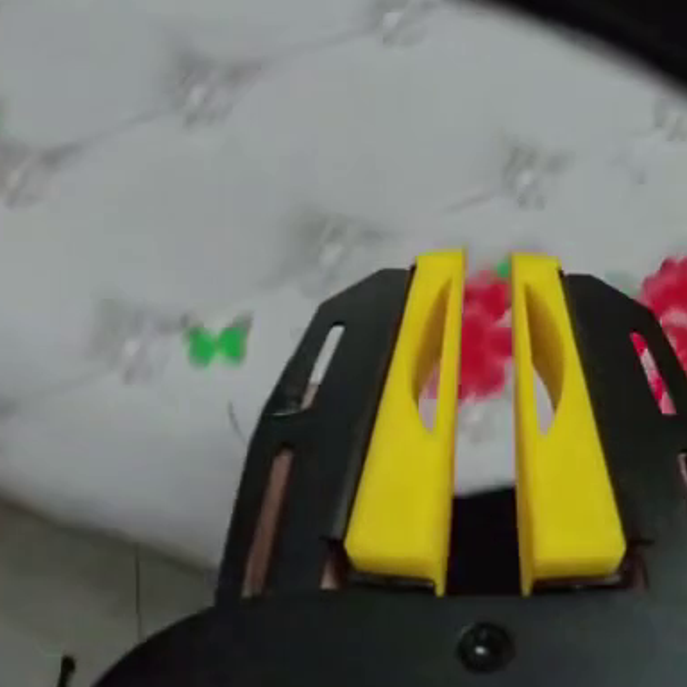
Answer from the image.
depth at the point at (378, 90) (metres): 0.252
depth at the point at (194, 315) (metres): 0.270
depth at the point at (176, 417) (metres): 0.276
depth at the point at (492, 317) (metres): 0.274
